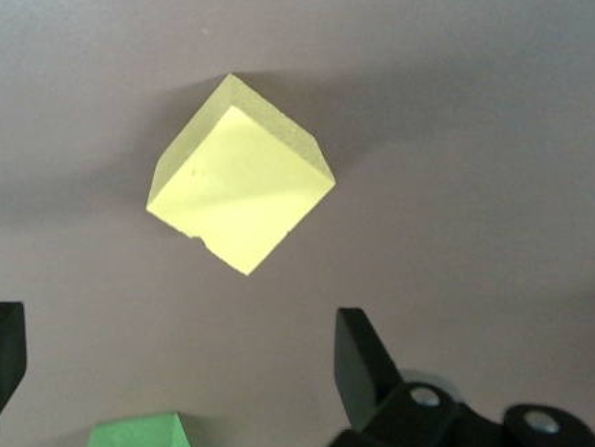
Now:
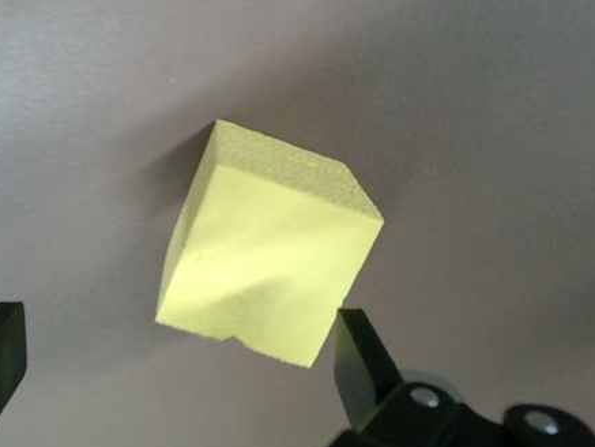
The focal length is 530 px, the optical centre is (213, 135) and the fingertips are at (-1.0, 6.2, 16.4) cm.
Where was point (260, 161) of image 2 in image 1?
[259, 114]
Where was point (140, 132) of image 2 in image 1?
[166, 63]
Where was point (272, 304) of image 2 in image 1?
[235, 221]
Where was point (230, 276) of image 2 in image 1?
[212, 191]
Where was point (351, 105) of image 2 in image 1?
[334, 94]
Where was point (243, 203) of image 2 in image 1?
[240, 140]
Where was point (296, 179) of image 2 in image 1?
[281, 135]
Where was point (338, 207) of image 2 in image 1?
[307, 164]
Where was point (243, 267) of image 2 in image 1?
[223, 187]
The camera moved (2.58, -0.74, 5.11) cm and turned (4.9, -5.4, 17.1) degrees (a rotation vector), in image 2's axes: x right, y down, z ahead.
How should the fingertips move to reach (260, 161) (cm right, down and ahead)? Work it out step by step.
Match in image 1: (259, 114)
Lens distortion: small
With the camera's turn undone = (259, 114) rotated by (-4.9, 5.4, -17.1) degrees = (308, 139)
Shift in x = 308 - 260 = 48 px
Pixels from centre = 308 - 213 = 95 px
Depth = (focal length * move right - pixels from centre * move ahead) / shift = (530 * 2.58 - 95 * 5.11) / 48 = (1367.4 - 485.45) / 48 = 881.95 / 48 = 18.4 cm
Right of the camera = (x - centre x) * depth / focal length = (260 - 213) * 18.4 / 530 = 1.6 cm
Down from the camera = (y - centre y) * depth / focal length = (161 - 135) * 18.4 / 530 = 0.9 cm
Offset = (right, down, depth) - fingertips = (1.6, 0.9, 18.4) - (-1.0, 6.2, 16.4) = (2.6, -5.3, 2.0) cm
Would closing now pinch that exact spot? no
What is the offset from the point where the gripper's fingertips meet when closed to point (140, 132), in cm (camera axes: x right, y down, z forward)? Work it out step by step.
Match in image 1: (166, 63)
Lens distortion: small
With the camera's turn undone = (166, 63) rotated by (-4.9, 5.4, -17.1) degrees = (203, 118)
Shift in x = 203 - 140 = 63 px
Pixels from centre = 203 - 213 = -10 px
Depth = (focal length * move right - pixels from centre * move ahead) / shift = (530 * 2.58 - (-10) * 5.11) / 63 = (1367.4 - (-51.1)) / 63 = 1418.5 / 63 = 22.5 cm
Right of the camera = (x - centre x) * depth / focal length = (140 - 213) * 22.5 / 530 = -3.1 cm
Down from the camera = (y - centre y) * depth / focal length = (132 - 135) * 22.5 / 530 = -0.1 cm
Offset = (right, down, depth) - fingertips = (-3.1, -0.1, 22.5) - (-1.0, 6.2, 16.4) = (-2.1, -6.3, 6.1) cm
Would closing now pinch that exact spot? no
